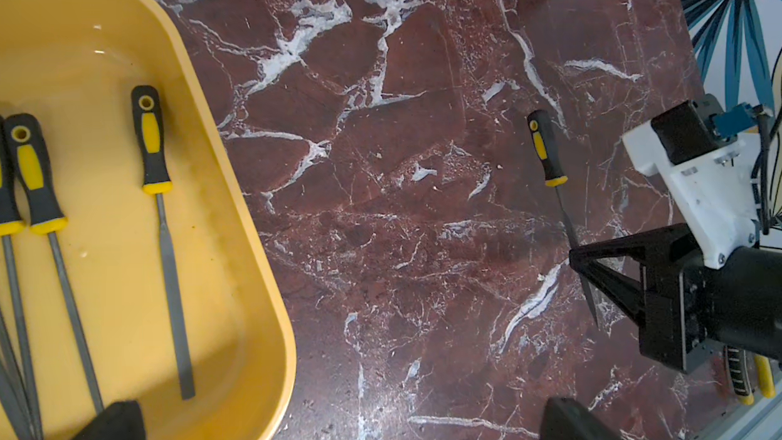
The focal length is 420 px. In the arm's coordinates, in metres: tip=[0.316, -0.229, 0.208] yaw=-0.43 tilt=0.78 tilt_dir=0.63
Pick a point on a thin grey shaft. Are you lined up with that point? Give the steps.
Thin grey shaft: at (60, 265)
Spot straight below the gripper: (211, 323)
Gap right in the image ≈ -0.083 m
Gap up in the image ≈ 0.034 m
Image right, in the arm's axes = (cos(yaw), sin(yaw)) = (cos(-0.43), sin(-0.43)) = (0.909, -0.417)
Image up, in the arm's axes = (-sin(yaw), cos(yaw)) = (0.417, 0.909)
Move = gap right * image right + gap up * image up = -0.083 * (0.909, -0.417) + 0.034 * (0.417, 0.909) = (-0.061, 0.066) m
New position = tip + move = (0.316, -0.229) + (-0.061, 0.066) = (0.255, -0.163) m
Length of the move = sqrt((-0.061)^2 + 0.066^2) = 0.090 m
Lined up (within 0.02 m)? 0.090 >= 0.02, so no
